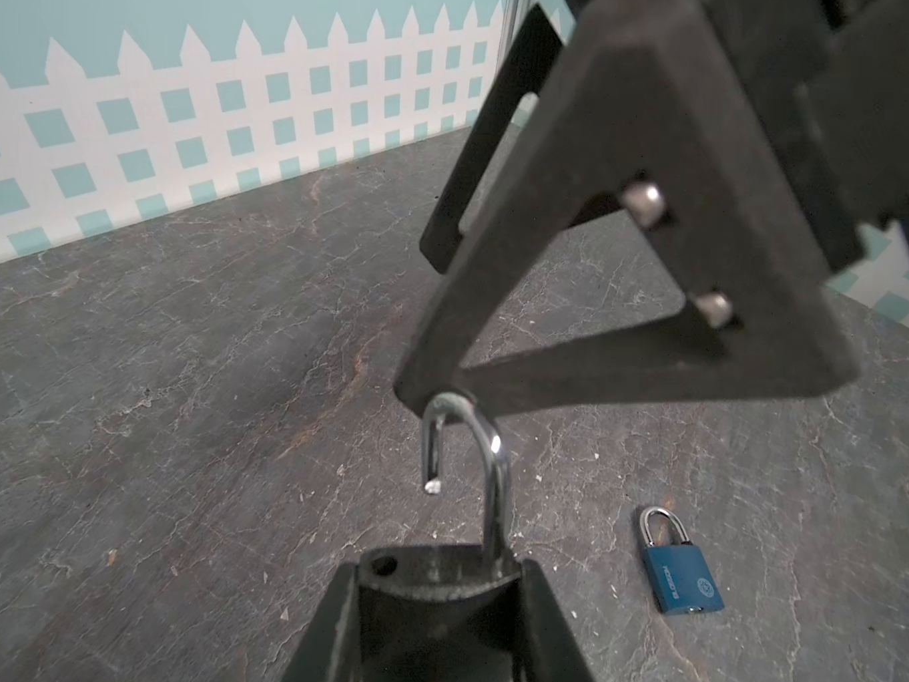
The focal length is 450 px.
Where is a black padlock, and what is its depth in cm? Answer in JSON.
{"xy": [439, 593], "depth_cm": 8.2}
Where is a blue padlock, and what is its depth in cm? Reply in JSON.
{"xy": [679, 574], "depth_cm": 27.9}
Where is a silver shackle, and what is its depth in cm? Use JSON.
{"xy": [653, 509], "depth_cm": 31.1}
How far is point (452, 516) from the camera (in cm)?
30.5
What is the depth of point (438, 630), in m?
0.077
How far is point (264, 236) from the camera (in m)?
0.498
